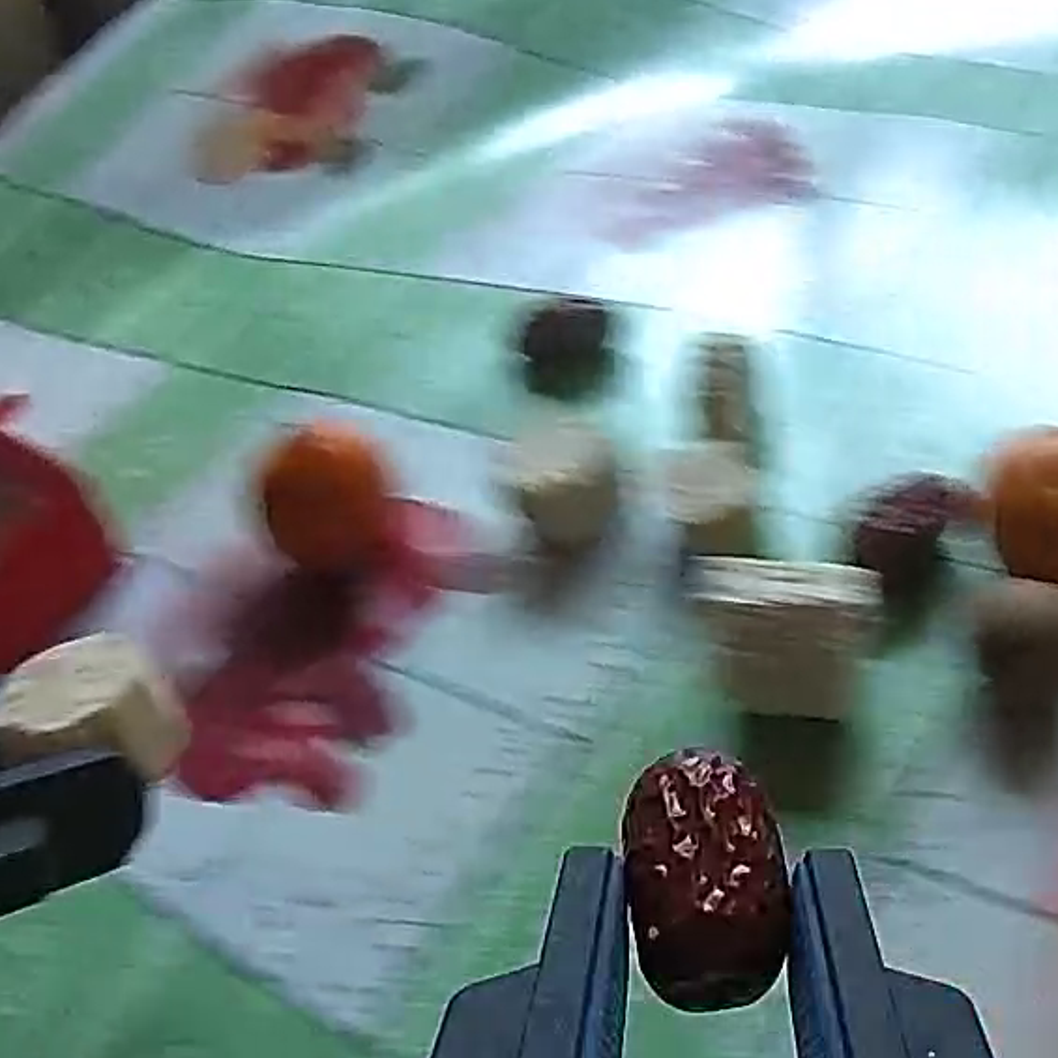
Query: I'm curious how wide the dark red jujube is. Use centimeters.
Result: 1.7 cm
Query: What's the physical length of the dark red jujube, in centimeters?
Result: 2.9 cm
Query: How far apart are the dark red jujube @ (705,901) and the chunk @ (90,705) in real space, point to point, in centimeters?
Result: 9.9 cm
